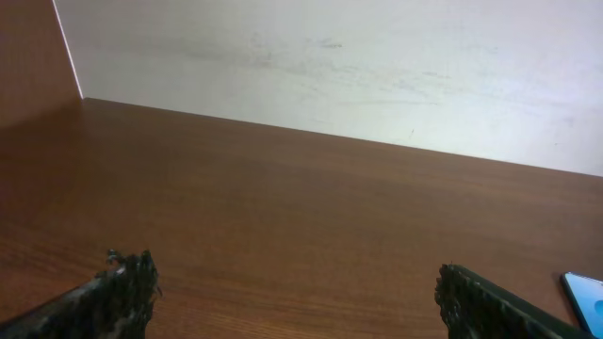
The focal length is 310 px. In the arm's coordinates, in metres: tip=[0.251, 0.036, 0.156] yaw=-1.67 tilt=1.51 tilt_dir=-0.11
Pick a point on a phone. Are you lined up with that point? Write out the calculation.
Phone: at (582, 287)
Where the gripper would land, going straight down: below the image
Offset right in the image ≈ 0.320 m
Offset up in the image ≈ 0.154 m
Image right, in the arm's axes = (cos(yaw), sin(yaw)) = (cos(-1.67), sin(-1.67)) = (-0.099, -0.995)
Image up, in the arm's axes = (-sin(yaw), cos(yaw)) = (0.995, -0.099)
Move = offset right · image right + offset up · image up = 0.320 · (-0.099, -0.995) + 0.154 · (0.995, -0.099) = (0.122, -0.334) m
Target = tip + move = (0.251, 0.036) + (0.122, -0.334) = (0.373, -0.298) m
Length of the move = √(0.122² + (-0.334)²) = 0.356 m
Lined up (within 0.02 m)? 0.356 ≥ 0.02, so no
